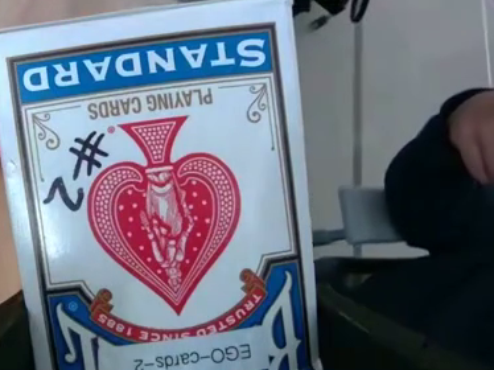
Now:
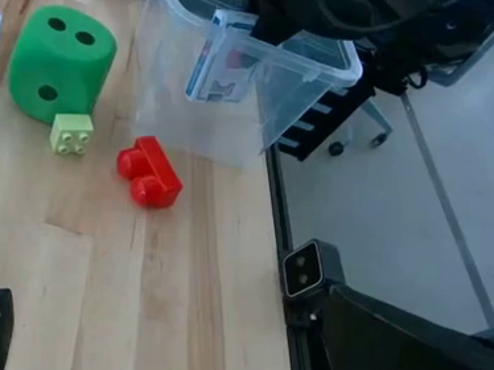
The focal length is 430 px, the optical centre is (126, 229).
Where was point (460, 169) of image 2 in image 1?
[383, 67]
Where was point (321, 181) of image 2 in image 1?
hidden
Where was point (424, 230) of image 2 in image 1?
[331, 126]
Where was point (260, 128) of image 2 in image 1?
hidden
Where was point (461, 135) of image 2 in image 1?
[397, 29]
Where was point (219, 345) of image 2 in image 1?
hidden
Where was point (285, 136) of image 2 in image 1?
hidden
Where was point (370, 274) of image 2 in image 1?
hidden
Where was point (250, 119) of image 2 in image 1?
hidden
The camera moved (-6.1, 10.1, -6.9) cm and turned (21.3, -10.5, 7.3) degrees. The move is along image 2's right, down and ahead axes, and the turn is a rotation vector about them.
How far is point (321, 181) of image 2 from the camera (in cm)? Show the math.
In image 1: hidden, so can't triangulate
Estimated depth ~ 201.9 cm
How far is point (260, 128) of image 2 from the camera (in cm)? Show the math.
In image 1: hidden, so can't triangulate
Estimated depth ~ 42.3 cm
